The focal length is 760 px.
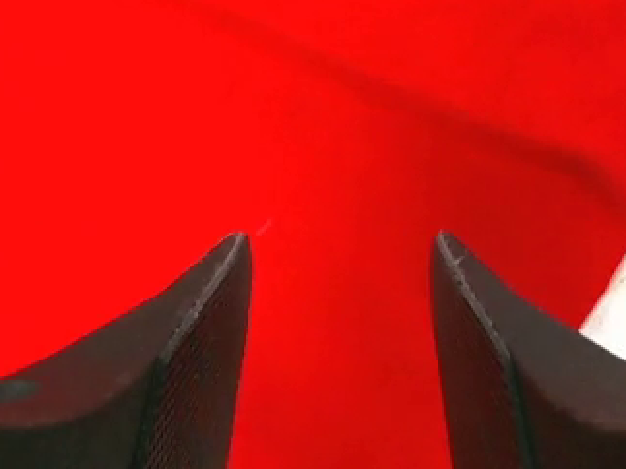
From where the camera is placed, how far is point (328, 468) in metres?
0.259

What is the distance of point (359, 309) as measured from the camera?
0.255 m

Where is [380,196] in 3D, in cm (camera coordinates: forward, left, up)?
(25.2, -2.3, 1.3)

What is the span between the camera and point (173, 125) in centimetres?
27.0

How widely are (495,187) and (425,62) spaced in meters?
0.046

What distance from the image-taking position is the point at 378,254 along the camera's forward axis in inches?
9.94

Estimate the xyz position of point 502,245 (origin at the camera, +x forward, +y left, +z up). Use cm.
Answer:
(24.2, -6.1, -0.3)

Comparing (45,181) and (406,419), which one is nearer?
(406,419)

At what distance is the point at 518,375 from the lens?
0.082 meters

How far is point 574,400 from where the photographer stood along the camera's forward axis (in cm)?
7.1

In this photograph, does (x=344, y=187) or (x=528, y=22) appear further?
(x=344, y=187)

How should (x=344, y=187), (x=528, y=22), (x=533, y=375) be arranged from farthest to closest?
(x=344, y=187) → (x=528, y=22) → (x=533, y=375)

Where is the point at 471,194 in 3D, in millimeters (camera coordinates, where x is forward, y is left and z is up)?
(244, -51, 13)

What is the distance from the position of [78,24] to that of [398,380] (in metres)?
0.172

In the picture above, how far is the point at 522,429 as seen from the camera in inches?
2.85

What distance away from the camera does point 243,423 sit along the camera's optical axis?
267mm

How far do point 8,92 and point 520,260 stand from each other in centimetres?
19.6

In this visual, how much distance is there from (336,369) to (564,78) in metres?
0.119

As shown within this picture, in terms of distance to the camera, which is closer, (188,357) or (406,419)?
(188,357)

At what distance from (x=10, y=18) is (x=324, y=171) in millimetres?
137

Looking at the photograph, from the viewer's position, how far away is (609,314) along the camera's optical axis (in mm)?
237

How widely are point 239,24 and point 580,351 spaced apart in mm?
203

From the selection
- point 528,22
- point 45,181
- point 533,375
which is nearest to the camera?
point 533,375
